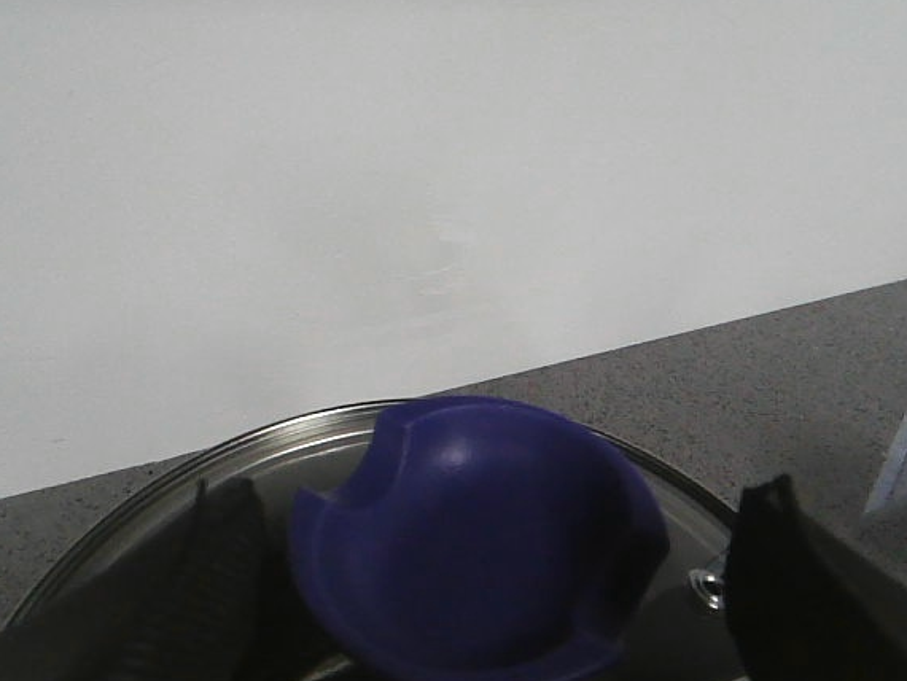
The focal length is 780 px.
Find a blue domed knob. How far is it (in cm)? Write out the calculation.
Location: (487, 552)
Edge pixels: (344, 484), (627, 619)
Size in the image = sqrt((627 - 344)^2 + (619 - 484)^2) = 314 px
Physical size ≈ 5.1 cm
Depth = focal length * physical size / size in the image = 780 * 5.1 / 314 = 12.7 cm
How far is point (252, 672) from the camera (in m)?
0.143
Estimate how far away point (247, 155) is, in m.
0.344
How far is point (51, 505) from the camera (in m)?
0.364
